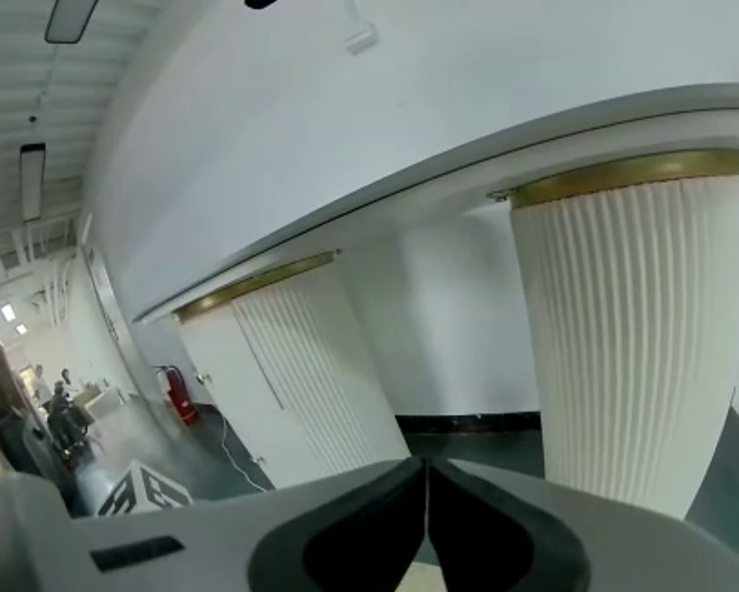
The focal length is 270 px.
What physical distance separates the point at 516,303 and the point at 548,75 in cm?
59.6

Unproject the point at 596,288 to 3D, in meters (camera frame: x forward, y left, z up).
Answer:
(0.189, -0.194, 0.010)

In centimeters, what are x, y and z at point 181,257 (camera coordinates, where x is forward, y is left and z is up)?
(142.2, 103.3, 21.8)

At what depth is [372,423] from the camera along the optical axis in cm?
63.7

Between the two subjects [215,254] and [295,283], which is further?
[215,254]

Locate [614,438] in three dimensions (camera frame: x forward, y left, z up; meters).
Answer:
(0.211, -0.273, -0.161)

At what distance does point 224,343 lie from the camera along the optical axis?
0.49m

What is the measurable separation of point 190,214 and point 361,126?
39.45 inches

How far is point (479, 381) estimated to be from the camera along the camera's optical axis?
0.79m

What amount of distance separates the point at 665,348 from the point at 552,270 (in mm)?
131

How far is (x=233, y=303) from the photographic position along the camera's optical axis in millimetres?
479

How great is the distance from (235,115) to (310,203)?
0.53m

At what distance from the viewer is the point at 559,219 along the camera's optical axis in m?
0.20

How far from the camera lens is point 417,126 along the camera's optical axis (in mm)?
675

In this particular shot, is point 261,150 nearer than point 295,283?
No

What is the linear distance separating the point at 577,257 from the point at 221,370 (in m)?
0.59

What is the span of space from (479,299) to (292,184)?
2.351 ft

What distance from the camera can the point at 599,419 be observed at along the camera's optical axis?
22.3cm

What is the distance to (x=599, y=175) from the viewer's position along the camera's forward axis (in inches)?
6.25

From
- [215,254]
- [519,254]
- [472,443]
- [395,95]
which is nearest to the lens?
[519,254]

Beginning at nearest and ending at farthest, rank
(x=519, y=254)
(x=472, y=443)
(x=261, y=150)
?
(x=519, y=254)
(x=472, y=443)
(x=261, y=150)

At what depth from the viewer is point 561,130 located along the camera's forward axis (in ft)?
0.41

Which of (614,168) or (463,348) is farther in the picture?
(463,348)
